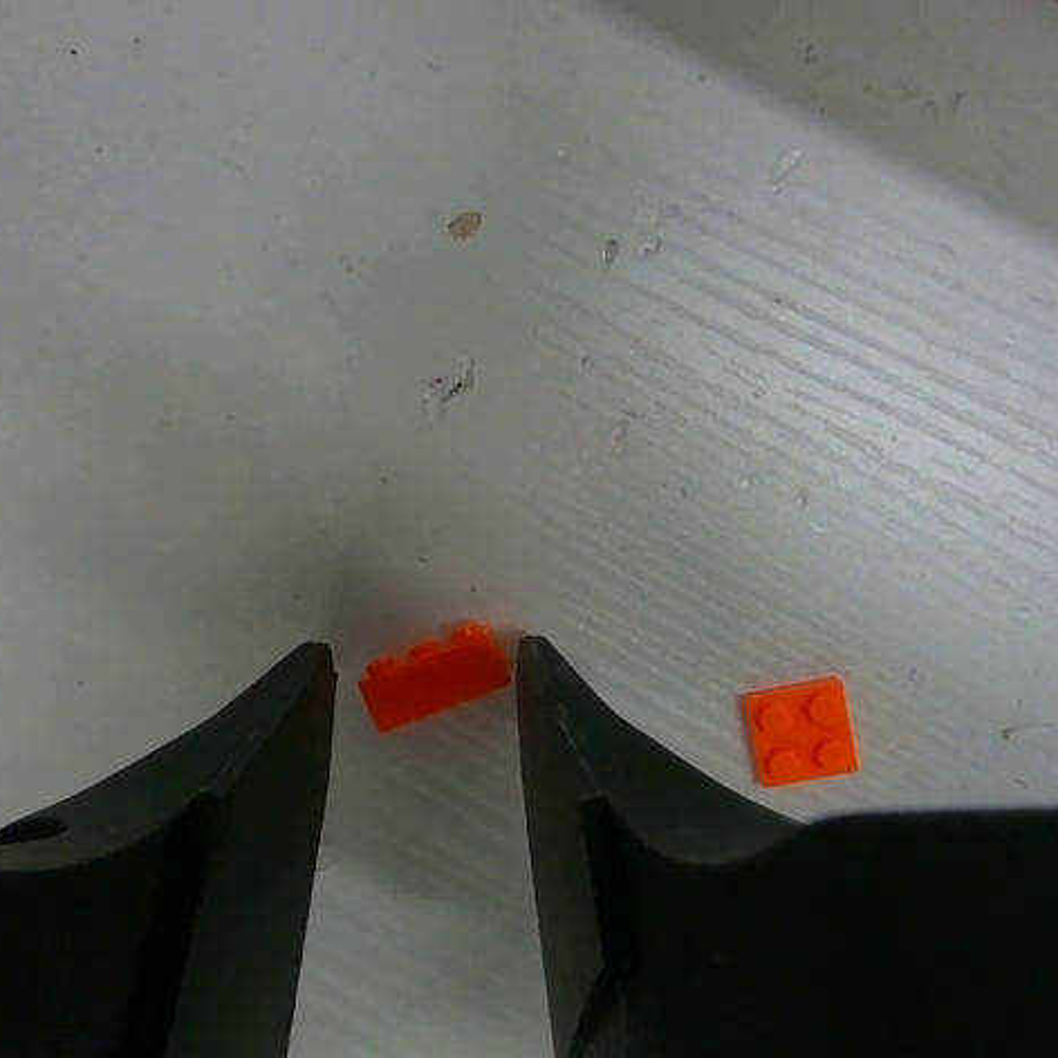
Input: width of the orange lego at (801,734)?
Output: 17 millimeters.
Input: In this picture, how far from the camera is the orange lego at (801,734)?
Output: 146 millimeters.
